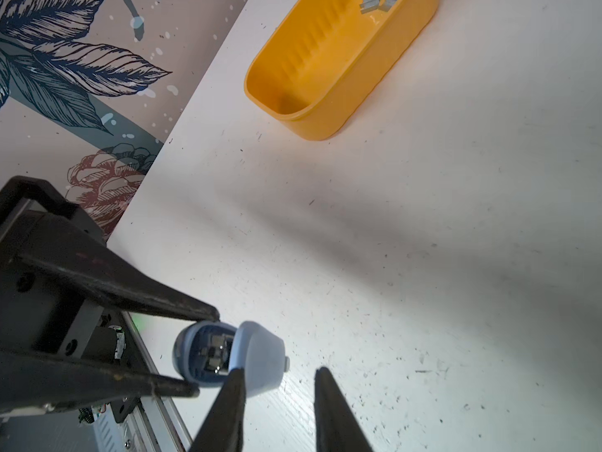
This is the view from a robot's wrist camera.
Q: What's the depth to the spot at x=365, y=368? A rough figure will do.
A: ~25 centimeters
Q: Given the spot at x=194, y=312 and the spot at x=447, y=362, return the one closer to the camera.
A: the spot at x=194, y=312
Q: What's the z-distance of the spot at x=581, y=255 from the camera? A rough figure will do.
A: ~21 centimeters
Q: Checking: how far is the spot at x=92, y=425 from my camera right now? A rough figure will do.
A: ~39 centimeters
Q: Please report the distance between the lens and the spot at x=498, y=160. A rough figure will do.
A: ~25 centimeters
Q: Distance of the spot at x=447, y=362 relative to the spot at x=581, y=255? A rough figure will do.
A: ~11 centimeters
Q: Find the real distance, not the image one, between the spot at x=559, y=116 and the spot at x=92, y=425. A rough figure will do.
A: ~65 centimeters
